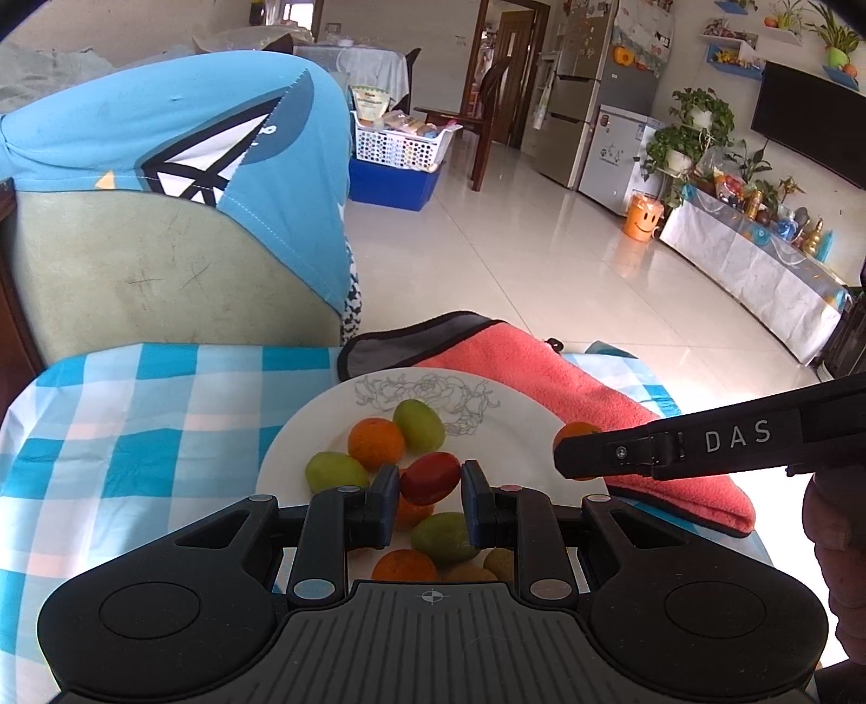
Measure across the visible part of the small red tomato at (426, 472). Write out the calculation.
True size: about 1.7 cm
Edges: (418, 458), (443, 498)
Size in pixels = sqrt((443 - 418)^2 + (498 - 458)^2) = 47 px
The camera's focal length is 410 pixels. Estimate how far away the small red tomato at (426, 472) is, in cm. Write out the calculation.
Depth = focal length * true size / size in pixels = 410 * 1.7 / 47 = 14.8 cm
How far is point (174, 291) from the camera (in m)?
0.269
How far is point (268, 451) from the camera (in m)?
0.220
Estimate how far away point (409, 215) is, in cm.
158.8
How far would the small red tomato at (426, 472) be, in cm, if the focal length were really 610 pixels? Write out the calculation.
Depth = focal length * true size / size in pixels = 610 * 1.7 / 47 = 22.1 cm
